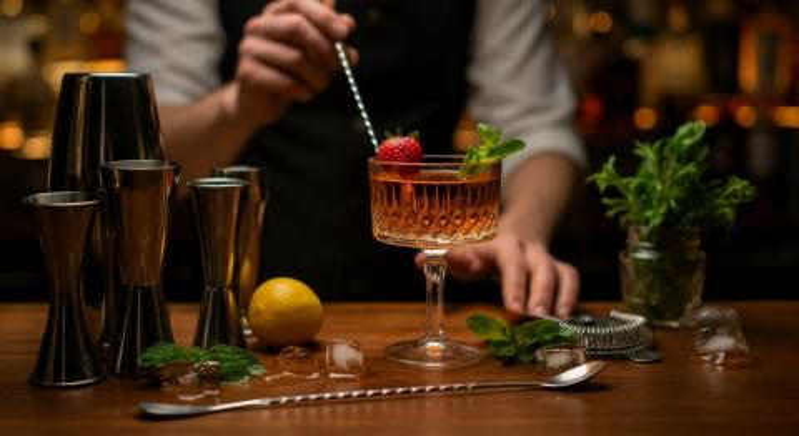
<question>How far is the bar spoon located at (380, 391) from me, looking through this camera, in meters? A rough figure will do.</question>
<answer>1.06</answer>
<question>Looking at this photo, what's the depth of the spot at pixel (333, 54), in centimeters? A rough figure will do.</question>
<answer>143</answer>
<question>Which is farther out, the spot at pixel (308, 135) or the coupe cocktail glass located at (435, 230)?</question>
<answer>spot at pixel (308, 135)</answer>
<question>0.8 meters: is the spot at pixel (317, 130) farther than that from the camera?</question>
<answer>yes</answer>
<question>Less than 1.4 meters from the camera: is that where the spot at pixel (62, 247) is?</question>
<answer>yes</answer>
